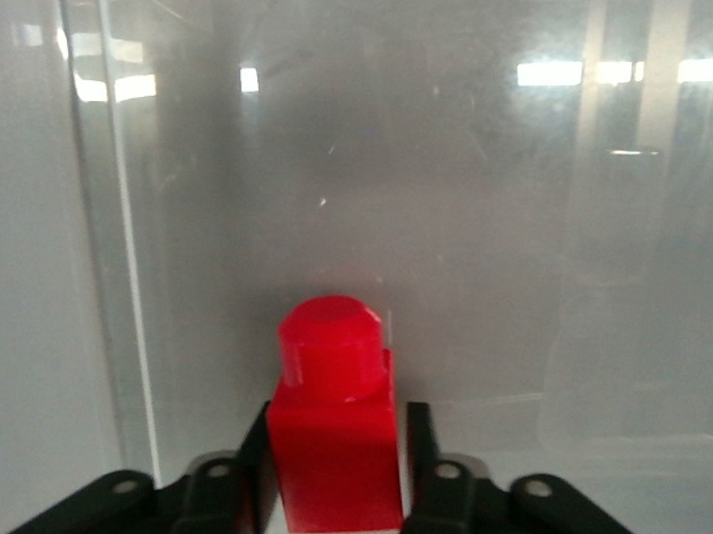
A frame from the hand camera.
What's the red block at pixel (331, 345)'s width in centimeters? Leave out the unit. 3.0
The red block at pixel (331, 345) — how long is it in centimeters? Leave out the unit. 5.9
